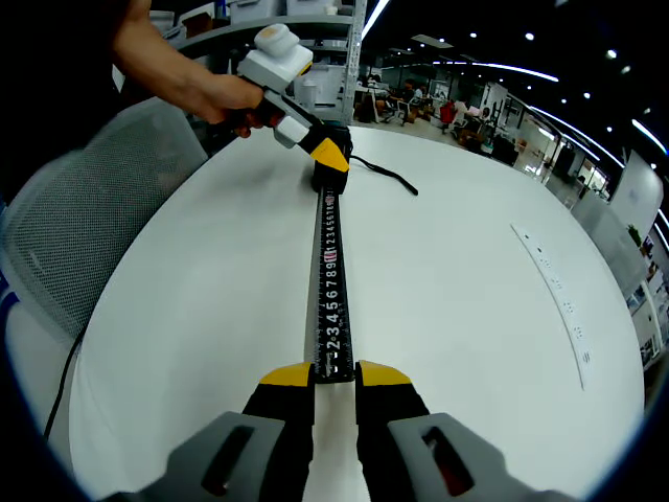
Q1. Where along the depth axis is point x=442, y=111, counting from the camera, in mm?
A1. 3957

Q2. Now find how far the case at x=327, y=180 is from point x=486, y=337. Report lengths in mm.
A2. 262

Q3. How much farther from the viewer is the case at x=327, y=180 than point x=474, y=289, in mm?
A3. 77

Q4. State how much farther from the camera point x=365, y=237 is than point x=486, y=337. Report lengths in mm.
A4. 75

Q5. Would you say point x=444, y=296 sits under 90 millimeters away from the camera? Write 1 for yes and 0 for no.
A5. 0

Q6. What distance is the blade at x=329, y=272 from the camera at, in mm?
A6. 181

Q7. Depth of point x=337, y=410 from the viewer, in mm?
A7. 122

Q8. What's the depth of point x=245, y=304 in this frame, in mm?
A8. 170

